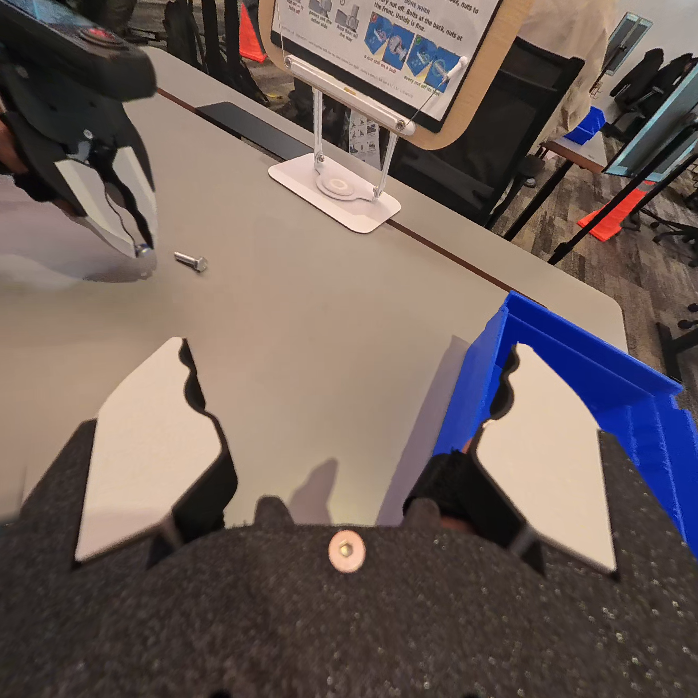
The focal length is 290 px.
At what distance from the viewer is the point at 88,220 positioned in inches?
10.10

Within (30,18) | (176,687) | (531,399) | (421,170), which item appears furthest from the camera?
(421,170)

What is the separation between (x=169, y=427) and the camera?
0.248ft

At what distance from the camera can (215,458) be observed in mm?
68

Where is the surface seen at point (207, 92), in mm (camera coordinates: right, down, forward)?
(-313, -566, 646)

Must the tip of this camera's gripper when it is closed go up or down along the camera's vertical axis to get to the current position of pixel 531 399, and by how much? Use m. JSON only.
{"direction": "down", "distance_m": 0.024}

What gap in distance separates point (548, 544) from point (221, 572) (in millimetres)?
58

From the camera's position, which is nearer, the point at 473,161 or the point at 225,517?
the point at 225,517

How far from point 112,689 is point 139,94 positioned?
0.291m

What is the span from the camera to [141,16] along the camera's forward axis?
2.809 meters

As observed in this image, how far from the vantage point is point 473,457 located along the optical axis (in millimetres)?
69

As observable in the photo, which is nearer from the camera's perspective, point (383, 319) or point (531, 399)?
point (531, 399)

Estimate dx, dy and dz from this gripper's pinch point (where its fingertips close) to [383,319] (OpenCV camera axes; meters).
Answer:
(0.048, -0.031, 0.261)

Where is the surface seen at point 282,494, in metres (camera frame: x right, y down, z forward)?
(-0.058, 0.127, 0.256)

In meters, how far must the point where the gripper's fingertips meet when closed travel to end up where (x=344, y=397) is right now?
0.191

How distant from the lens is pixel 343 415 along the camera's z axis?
12.26 inches

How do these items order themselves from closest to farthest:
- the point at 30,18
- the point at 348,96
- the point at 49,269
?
the point at 30,18
the point at 49,269
the point at 348,96

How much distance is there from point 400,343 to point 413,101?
31.8 cm

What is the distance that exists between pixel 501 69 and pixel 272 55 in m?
0.822

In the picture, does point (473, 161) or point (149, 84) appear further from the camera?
point (473, 161)

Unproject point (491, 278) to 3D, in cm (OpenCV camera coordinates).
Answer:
(25.9, -12.9, 53.2)

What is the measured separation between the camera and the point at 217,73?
84.13 inches

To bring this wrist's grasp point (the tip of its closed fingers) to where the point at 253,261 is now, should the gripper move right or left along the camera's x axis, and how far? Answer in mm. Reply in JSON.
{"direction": "left", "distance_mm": 130}

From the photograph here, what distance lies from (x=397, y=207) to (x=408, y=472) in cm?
49.4

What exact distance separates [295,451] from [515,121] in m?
1.203

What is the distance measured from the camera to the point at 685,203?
13.182 ft

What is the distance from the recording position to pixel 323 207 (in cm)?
51.2
